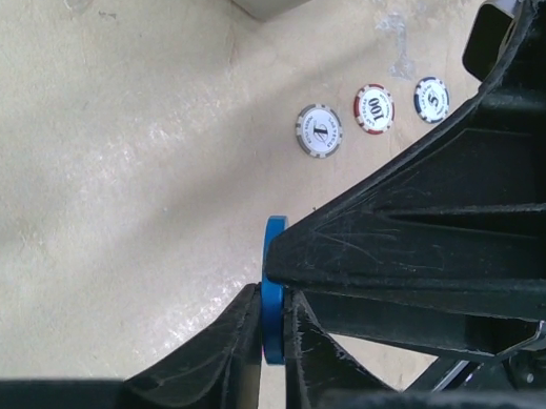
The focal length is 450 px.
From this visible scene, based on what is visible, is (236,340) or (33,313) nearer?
(236,340)

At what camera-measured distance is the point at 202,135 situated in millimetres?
302

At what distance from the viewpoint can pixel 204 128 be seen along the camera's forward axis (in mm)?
302

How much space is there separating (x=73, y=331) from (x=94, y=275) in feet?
0.11

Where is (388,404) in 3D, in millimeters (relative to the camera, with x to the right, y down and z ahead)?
(8, 15, 32)

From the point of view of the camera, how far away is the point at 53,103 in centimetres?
26.3

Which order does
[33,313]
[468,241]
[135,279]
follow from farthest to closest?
[135,279]
[33,313]
[468,241]

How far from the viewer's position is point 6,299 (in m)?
0.25

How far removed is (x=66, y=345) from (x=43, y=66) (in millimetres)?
159

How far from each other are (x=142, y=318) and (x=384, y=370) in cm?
20.9

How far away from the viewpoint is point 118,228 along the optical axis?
27.8cm

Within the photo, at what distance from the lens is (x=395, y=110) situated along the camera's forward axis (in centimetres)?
37.6

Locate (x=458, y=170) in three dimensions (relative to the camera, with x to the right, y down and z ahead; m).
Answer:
(0.054, -0.010, 0.129)

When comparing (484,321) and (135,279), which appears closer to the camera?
(484,321)

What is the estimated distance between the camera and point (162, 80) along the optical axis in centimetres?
29.0

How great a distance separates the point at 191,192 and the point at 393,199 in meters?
0.19

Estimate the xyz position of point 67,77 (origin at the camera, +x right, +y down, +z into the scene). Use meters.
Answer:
(-0.116, -0.072, 0.266)

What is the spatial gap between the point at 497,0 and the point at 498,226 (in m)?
0.13

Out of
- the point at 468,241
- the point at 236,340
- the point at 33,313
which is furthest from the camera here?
the point at 33,313

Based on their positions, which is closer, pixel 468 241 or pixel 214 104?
pixel 468 241

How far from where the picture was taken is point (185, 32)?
29.6 centimetres

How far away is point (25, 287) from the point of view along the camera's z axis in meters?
0.26

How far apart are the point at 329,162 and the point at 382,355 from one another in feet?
0.55
